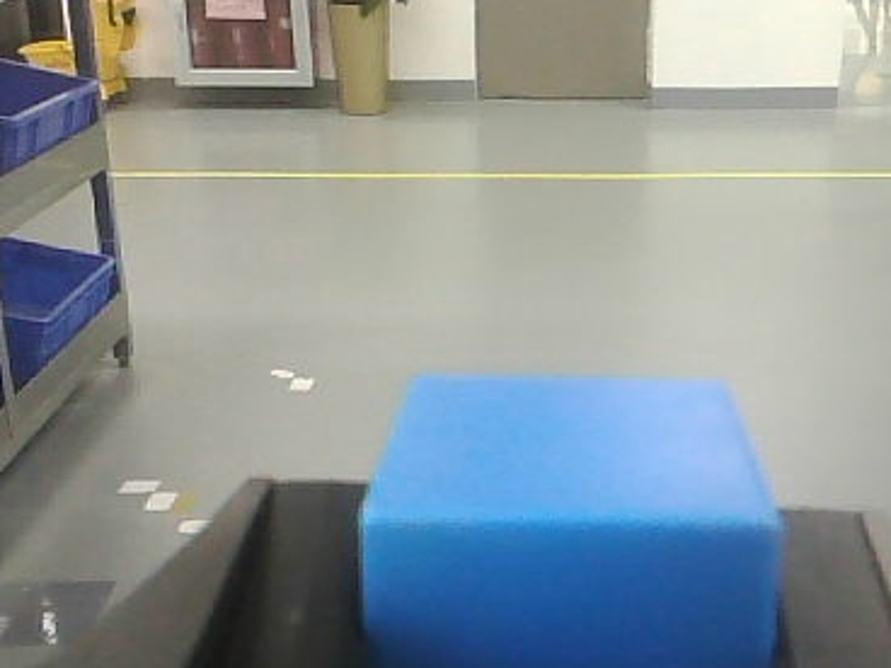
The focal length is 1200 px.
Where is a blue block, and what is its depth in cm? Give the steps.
Position in the image: (575, 533)
Opposite edges: (366, 623), (775, 623)
Size in pixels = 775 - 366 = 409 px
True size ~ 3.1 cm
Depth = focal length * true size / size in pixels = 1200 * 3.1 / 409 = 9.1 cm
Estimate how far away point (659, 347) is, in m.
2.86
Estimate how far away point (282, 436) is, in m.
2.43
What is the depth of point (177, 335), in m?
2.97
